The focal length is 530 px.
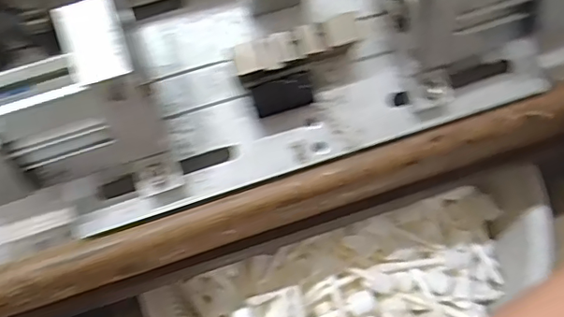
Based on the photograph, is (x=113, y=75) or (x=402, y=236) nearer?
(x=113, y=75)

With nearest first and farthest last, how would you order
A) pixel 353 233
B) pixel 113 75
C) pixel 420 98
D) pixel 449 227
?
pixel 113 75
pixel 420 98
pixel 353 233
pixel 449 227

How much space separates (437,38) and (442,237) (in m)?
0.289

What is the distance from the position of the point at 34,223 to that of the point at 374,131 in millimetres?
200

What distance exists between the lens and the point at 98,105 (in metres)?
0.235

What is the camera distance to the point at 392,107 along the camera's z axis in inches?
12.00

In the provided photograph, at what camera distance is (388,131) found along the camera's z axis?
306 millimetres

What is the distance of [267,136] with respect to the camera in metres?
0.299

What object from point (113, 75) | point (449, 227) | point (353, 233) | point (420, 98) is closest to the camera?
point (113, 75)

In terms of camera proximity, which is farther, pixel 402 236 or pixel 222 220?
pixel 402 236

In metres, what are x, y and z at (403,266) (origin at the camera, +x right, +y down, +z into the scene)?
(0.107, 0.094, 0.474)

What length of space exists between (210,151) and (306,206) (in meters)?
0.072

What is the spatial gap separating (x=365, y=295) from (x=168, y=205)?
0.229m

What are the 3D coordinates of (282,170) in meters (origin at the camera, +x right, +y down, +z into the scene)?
(0.000, 0.007, 0.300)

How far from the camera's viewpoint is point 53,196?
0.296 m

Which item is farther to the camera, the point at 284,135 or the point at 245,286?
the point at 245,286

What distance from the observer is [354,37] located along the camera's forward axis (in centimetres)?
27.2

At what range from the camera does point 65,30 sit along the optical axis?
22.6 cm

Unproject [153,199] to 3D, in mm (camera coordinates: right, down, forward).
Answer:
(-70, 22, 292)

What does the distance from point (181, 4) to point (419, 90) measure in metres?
0.143

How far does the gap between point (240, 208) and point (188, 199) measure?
0.030 metres

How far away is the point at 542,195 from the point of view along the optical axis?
478mm

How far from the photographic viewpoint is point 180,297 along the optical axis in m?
0.497
